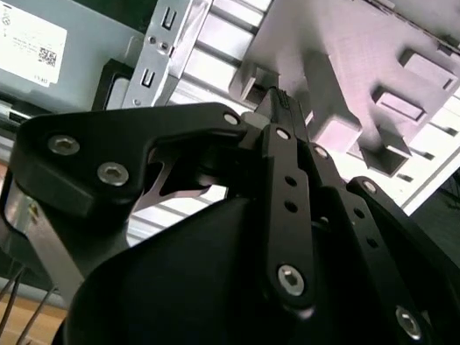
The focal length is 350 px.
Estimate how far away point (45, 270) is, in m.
0.080
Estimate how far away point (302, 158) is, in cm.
12.4
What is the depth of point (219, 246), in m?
0.073
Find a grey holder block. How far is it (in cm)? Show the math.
Pixel: (411, 60)
Edges: (401, 55), (454, 85)
Span in pixels = √((454 − 401)² + (85 − 55)²) = 61 px
True span ≈ 6.4 cm
Depth = focal length × true span / span in pixels = 350 × 6.4 / 61 = 36.7 cm
